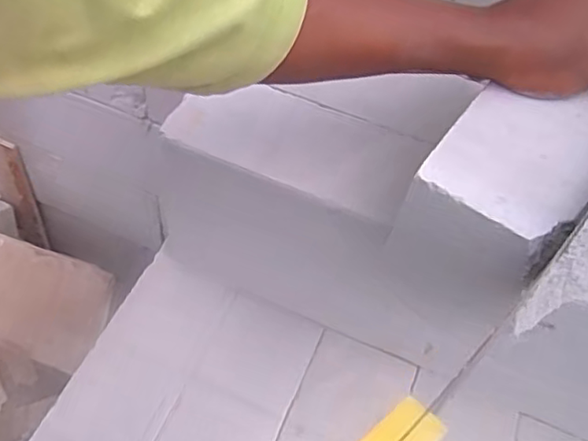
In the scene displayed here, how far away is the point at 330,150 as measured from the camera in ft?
1.705

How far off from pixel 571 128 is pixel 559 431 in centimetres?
33.2

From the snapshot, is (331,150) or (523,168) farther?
(331,150)

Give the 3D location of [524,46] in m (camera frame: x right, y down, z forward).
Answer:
(0.150, -0.114, 0.395)

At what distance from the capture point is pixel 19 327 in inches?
46.80

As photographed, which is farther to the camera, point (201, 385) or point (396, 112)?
point (201, 385)

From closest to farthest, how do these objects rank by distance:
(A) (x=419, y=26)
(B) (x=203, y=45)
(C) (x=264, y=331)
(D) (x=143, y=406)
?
(B) (x=203, y=45)
(A) (x=419, y=26)
(D) (x=143, y=406)
(C) (x=264, y=331)

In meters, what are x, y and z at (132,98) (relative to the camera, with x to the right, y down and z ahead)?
(-0.268, -0.202, 1.004)

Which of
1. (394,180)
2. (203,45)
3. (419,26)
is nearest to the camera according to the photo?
(203,45)

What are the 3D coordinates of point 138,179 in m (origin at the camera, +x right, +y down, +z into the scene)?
(-0.294, -0.080, 1.161)

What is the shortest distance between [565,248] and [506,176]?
59 mm

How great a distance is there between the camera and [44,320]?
46.57 inches

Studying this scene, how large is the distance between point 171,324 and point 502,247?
0.374 metres

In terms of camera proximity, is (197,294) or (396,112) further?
(197,294)

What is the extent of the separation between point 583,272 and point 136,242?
1.087 metres

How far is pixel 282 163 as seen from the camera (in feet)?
1.658

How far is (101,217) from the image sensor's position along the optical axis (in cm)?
134.2

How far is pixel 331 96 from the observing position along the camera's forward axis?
549 mm

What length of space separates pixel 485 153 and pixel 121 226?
1.060 metres

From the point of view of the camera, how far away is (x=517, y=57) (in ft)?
1.291

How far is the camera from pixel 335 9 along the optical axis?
351 millimetres

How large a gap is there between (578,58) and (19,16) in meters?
0.339

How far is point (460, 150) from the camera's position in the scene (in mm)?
390
